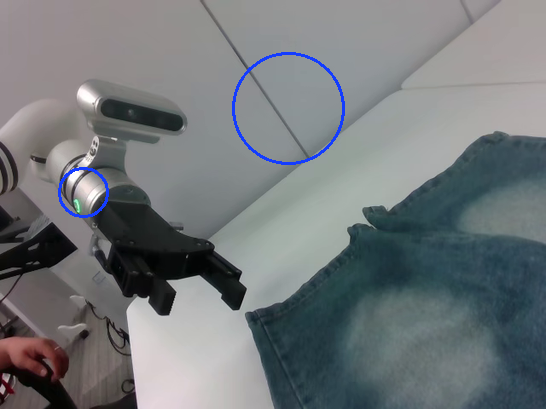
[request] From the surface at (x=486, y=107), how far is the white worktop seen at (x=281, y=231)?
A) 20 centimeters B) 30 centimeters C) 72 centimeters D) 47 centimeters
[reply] B
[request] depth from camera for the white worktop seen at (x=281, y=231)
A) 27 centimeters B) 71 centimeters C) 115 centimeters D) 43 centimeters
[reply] B
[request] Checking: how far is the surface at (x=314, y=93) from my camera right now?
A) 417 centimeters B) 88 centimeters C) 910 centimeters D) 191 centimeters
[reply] B
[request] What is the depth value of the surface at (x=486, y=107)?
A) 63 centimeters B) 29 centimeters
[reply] A
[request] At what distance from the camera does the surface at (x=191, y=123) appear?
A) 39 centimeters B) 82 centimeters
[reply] B
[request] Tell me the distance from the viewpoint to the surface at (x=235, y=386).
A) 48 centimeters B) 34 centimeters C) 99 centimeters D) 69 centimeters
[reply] A
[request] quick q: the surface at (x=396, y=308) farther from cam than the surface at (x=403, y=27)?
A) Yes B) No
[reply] B
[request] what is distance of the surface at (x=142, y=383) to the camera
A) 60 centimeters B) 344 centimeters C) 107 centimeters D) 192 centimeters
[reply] A
